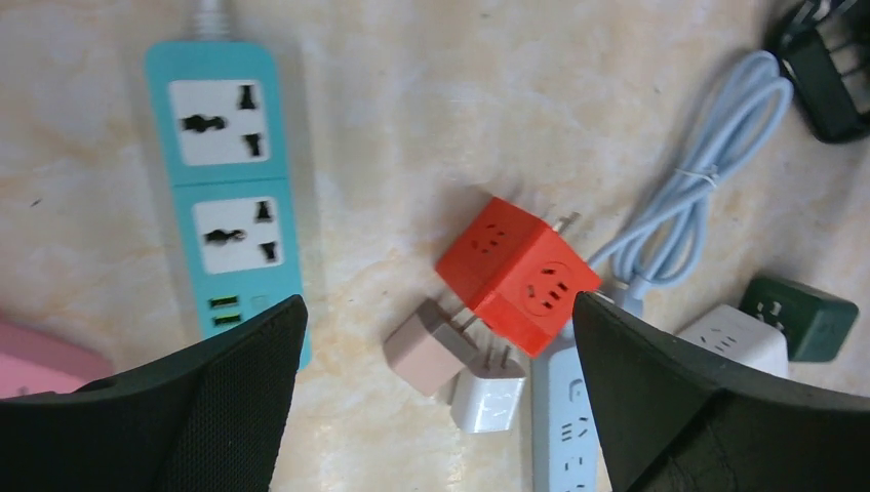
For the light blue power strip at pixel (212,77) and the pink power strip at pixel (46,364), the object farther from the fingertips of the gripper is the pink power strip.
To place the white two-pin plug at pixel (490,383) at the pink power strip at pixel (46,364), the robot would have to move it horizontally to the left in the image.
the white two-pin plug at pixel (490,383) is the destination; in depth from the camera, the light blue power strip at pixel (212,77) goes farther
